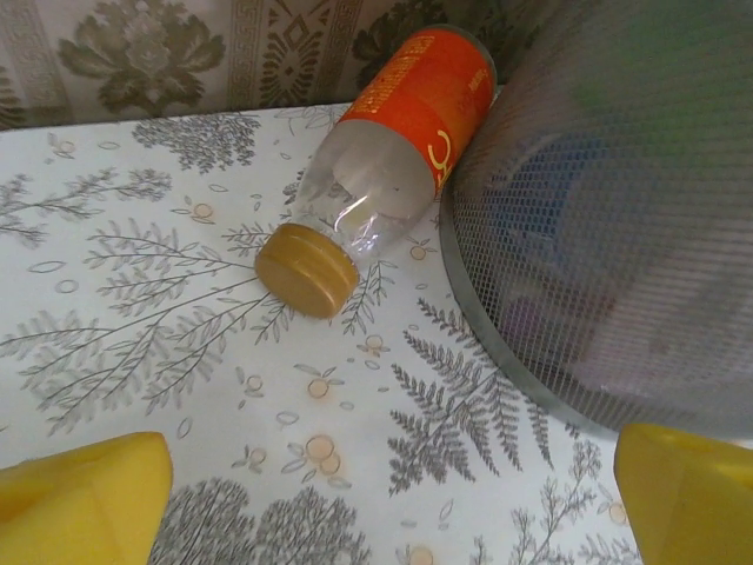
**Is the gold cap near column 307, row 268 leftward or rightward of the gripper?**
Left.

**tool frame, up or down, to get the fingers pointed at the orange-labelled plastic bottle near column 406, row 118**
Up.

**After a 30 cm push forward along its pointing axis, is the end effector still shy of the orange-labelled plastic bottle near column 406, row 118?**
No.

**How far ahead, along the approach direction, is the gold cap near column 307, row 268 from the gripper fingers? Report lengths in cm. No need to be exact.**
9 cm.

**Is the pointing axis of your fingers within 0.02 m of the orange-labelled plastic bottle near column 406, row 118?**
No.

